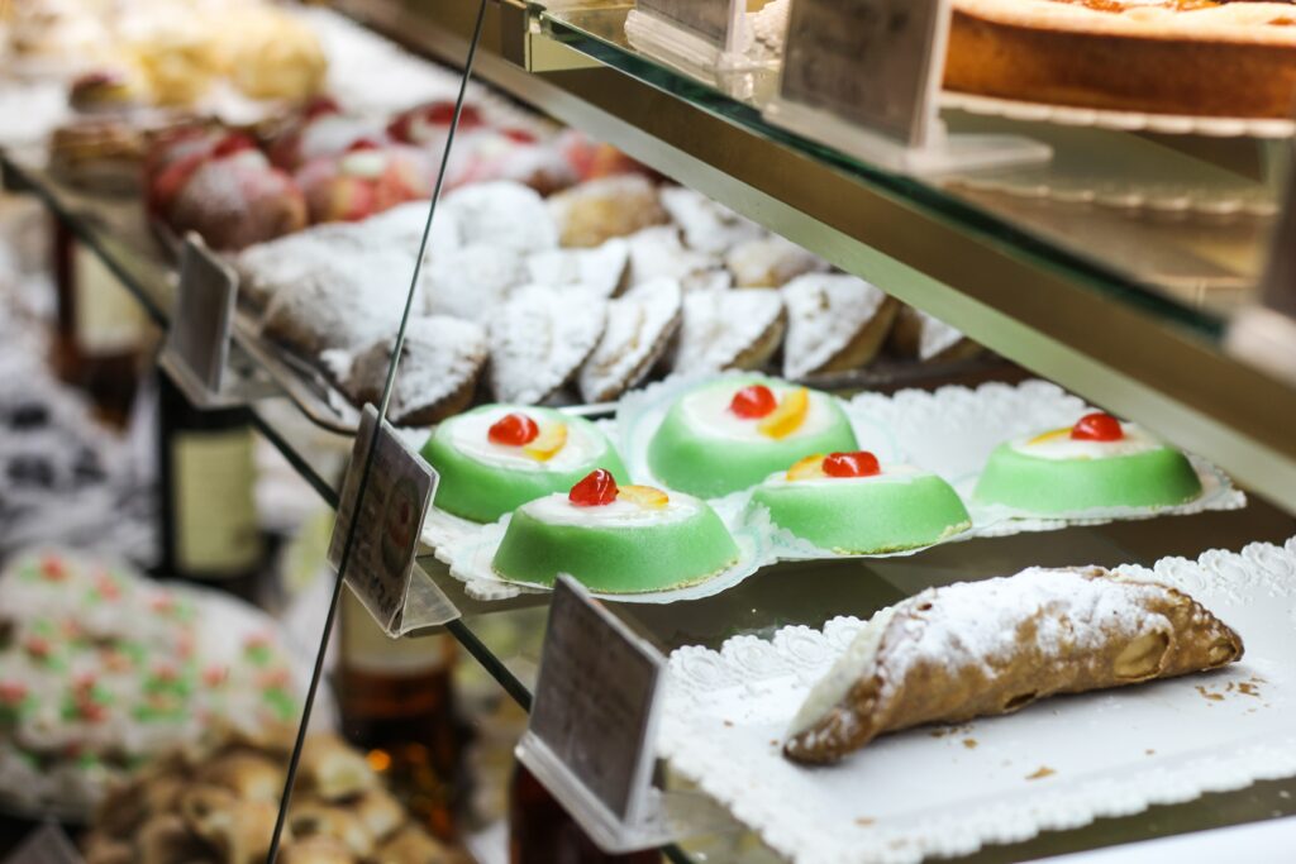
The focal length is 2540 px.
Operator: which of the dessert tray liner at <884, 433> and the cannolo pastry at <1005, 653> does the camera see from farther away
Robot: dessert tray liner
Operator: How much jaw opening does the cannolo pastry at <1005, 653> require, in cm? Digits only.
Robot: 3.9
Operator: The cassata dessert at <614, 539> — how long is it, in cm? Digits only.
Robot: 7.8
Operator: what length is the white icing top at <611, 511>
Use cm. Digits only.
Robot: 5.9
Operator: longest dimension the dessert tray liner at <884, 433>
Use cm. Digits only.
Robot: 31.2
Operator: Checking: how far is the cassata dessert at <614, 539> from my camera right now, in cm? Digits only.
Robot: 84.6
